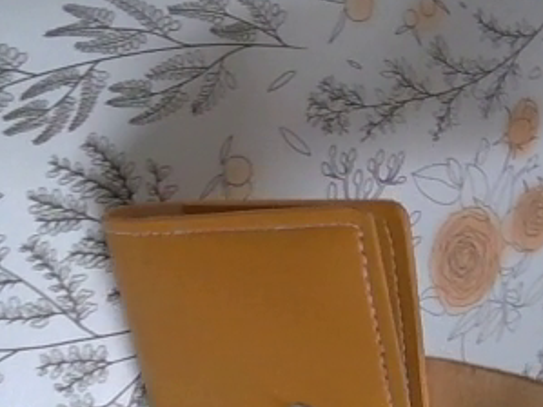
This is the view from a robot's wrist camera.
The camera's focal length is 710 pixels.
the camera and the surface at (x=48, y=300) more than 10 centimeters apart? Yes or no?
Yes.
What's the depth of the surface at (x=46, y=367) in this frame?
18.0 centimeters.
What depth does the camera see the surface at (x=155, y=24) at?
18.6 centimeters.
